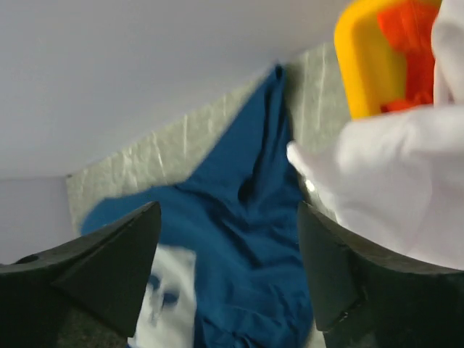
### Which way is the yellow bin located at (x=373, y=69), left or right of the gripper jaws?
Right, no doubt.

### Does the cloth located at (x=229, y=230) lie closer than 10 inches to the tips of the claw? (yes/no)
Yes.

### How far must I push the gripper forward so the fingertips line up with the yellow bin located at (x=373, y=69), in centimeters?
It's 7.9 centimeters.

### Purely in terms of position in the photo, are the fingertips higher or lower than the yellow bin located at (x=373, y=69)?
In the photo, the fingertips appear lower than the yellow bin located at (x=373, y=69).

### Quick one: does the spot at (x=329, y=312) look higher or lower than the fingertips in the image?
In the image, the spot at (x=329, y=312) appears lower than the fingertips.

